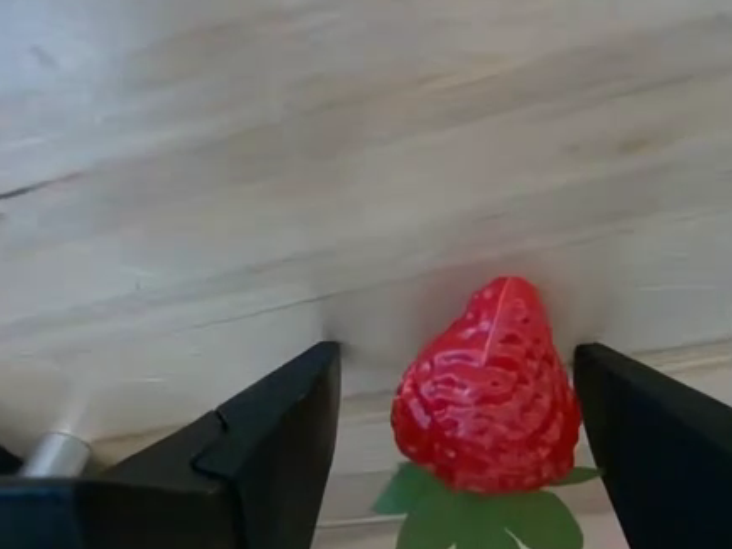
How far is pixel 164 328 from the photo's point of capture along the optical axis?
0.113m

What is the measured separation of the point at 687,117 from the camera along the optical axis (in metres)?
0.073

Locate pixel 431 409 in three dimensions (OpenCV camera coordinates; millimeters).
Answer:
(11, 22, 90)

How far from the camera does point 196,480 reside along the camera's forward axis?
2.30 inches

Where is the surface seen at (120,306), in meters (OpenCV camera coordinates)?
(-0.047, 0.006, 0.110)

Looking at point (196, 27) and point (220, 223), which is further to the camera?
point (220, 223)

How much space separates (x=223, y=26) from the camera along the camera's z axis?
0.073 metres

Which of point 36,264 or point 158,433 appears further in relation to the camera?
point 158,433

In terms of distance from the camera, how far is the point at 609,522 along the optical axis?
149 millimetres

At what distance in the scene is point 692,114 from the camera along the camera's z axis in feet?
0.239

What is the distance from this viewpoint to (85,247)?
10.1 centimetres

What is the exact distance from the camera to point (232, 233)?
9.5 cm

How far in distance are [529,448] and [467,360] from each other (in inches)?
0.74

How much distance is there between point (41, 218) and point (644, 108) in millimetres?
97

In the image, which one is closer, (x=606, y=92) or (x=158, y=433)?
(x=606, y=92)

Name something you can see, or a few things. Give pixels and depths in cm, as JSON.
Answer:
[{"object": "strawberry", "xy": [486, 394], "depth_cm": 8.7}]

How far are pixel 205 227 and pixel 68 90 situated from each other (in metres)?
0.027

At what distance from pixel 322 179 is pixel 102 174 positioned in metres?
0.034
